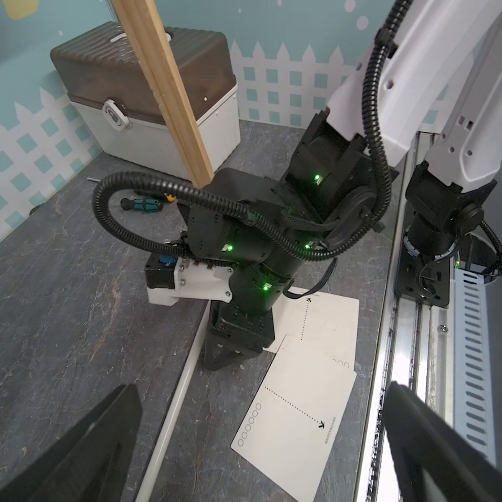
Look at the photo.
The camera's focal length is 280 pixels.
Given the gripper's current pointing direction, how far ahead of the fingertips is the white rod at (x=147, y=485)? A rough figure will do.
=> To be level with the white rod at (x=147, y=485), the gripper must still advance 10 cm.
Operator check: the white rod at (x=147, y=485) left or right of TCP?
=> Measured against the claw, the white rod at (x=147, y=485) lies left.
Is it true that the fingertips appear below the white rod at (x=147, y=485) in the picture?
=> No.
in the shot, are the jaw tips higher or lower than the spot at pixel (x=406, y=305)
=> The jaw tips are lower in the shot.
